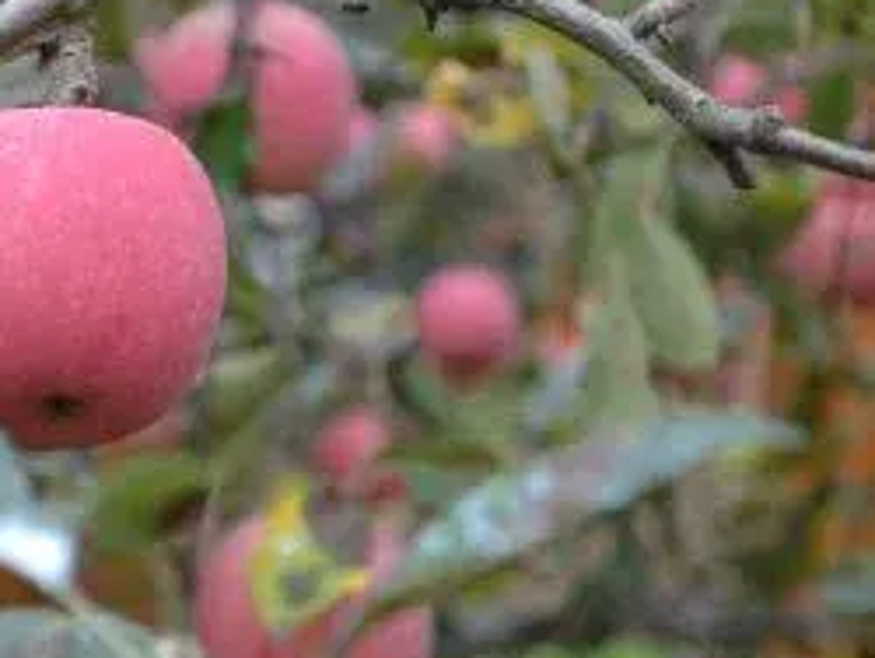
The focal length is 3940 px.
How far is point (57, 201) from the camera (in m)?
0.915
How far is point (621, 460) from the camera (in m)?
0.929
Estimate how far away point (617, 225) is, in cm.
140.1
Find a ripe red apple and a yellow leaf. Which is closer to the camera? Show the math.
Ripe red apple: pixel (54, 274), depth ≈ 91.7 cm
Yellow leaf: pixel (295, 565), depth ≈ 119.9 cm
Comparison: 91.7 < 119.9
Closer: ripe red apple
